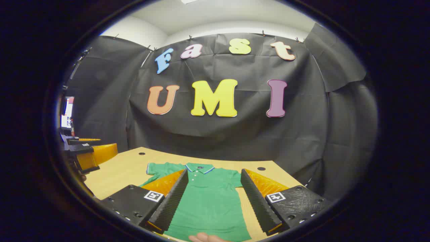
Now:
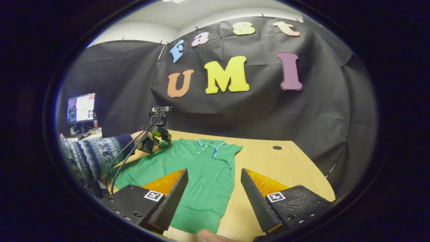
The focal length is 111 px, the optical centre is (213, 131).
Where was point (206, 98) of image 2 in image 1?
[191, 120]
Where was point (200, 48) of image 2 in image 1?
[190, 63]
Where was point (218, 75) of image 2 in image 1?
[207, 97]
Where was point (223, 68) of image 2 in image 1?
[213, 90]
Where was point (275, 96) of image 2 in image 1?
[260, 123]
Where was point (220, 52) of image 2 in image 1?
[211, 71]
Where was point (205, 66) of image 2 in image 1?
[193, 84]
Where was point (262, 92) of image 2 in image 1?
[248, 118]
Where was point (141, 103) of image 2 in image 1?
[118, 115]
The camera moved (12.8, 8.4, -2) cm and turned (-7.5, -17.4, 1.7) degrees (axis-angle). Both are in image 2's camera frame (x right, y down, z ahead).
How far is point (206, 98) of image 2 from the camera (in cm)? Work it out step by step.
Match in image 1: (191, 120)
Lens distortion: too large to triangulate
Depth ~ 81.7 cm
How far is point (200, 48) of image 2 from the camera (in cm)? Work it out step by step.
Match in image 1: (190, 63)
Lens distortion: too large to triangulate
Depth ~ 74.3 cm
